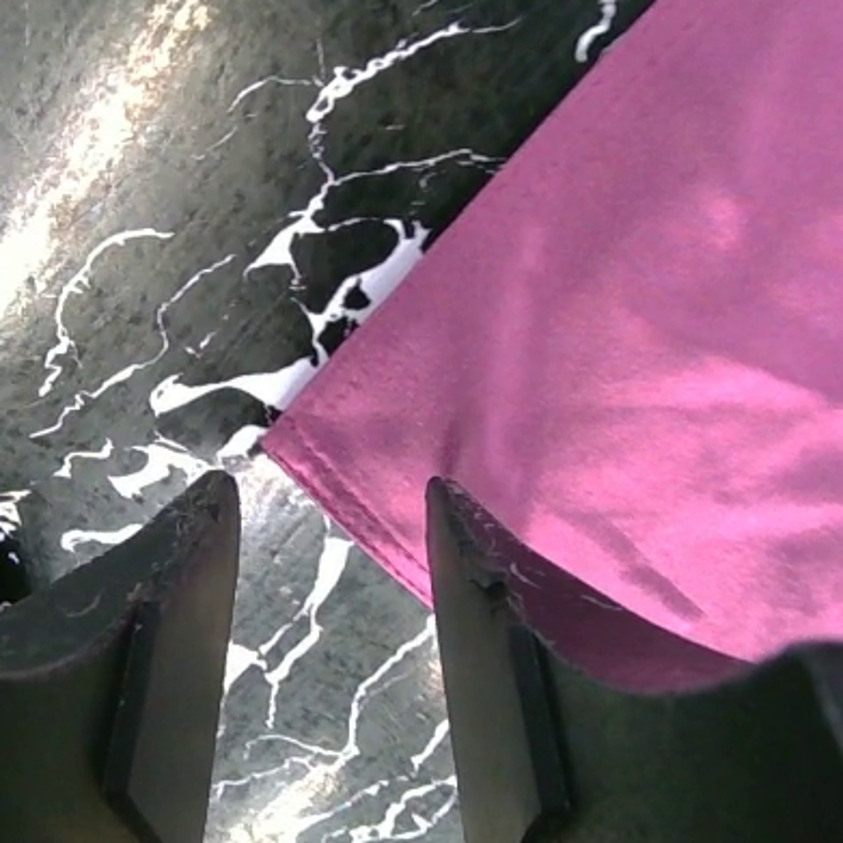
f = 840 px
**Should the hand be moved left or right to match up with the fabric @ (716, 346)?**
Should be right.

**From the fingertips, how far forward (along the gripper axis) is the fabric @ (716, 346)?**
Still 0.021m.

